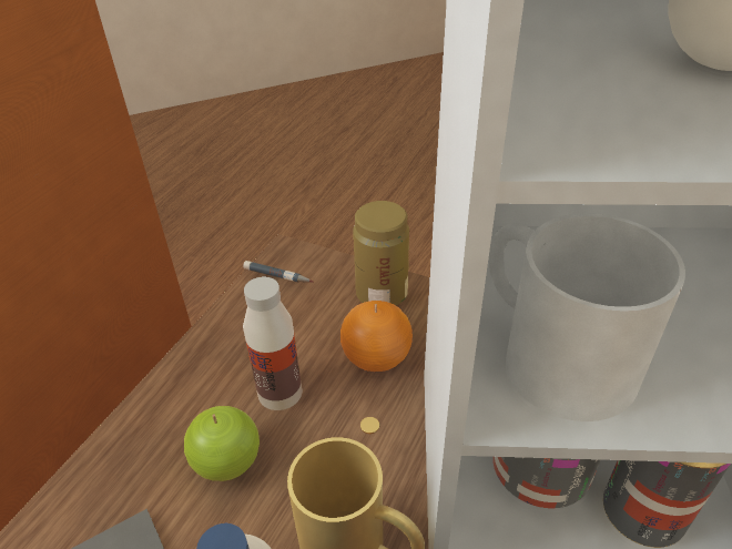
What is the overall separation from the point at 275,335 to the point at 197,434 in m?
0.105

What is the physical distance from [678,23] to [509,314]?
0.210 m

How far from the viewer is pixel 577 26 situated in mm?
371

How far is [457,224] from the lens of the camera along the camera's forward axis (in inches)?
12.21

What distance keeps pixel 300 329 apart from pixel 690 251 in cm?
39.4

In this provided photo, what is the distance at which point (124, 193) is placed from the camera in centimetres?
87.6

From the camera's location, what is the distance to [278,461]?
1.908 ft

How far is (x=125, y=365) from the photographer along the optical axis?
0.972 metres

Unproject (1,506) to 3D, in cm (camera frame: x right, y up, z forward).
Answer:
(-47.1, -30.0, 82.0)

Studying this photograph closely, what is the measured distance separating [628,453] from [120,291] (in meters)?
0.750

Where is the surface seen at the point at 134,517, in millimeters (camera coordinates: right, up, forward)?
(-195, -204, 533)

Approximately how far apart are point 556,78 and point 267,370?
1.224 ft

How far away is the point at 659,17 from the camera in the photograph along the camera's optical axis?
0.378 m

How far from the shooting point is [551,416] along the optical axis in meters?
0.384

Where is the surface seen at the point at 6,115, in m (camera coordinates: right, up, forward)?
(-0.383, 0.168, 0.685)

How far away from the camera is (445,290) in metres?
0.383

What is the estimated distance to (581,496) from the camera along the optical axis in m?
0.526
